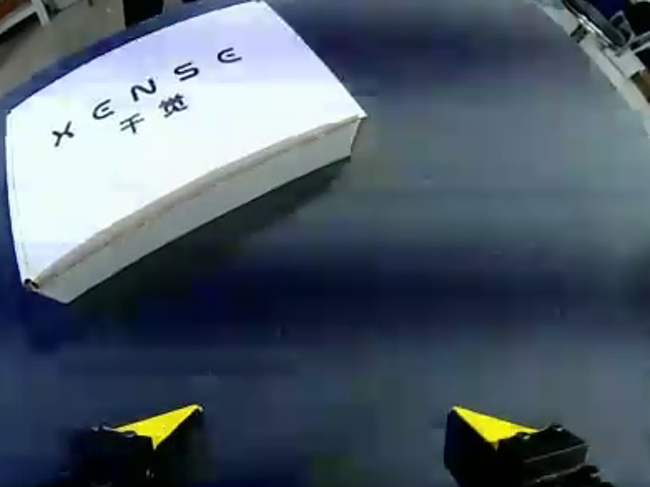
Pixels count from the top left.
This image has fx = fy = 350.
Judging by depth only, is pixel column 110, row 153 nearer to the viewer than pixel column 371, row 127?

yes

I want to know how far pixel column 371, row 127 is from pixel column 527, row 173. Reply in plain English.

Roughly 0.133 m.

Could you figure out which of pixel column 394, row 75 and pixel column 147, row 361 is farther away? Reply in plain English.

Pixel column 394, row 75, it's more distant.

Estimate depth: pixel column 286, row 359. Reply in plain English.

Looks like 0.169 m.

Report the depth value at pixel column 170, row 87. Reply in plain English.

The depth is 0.172 m.

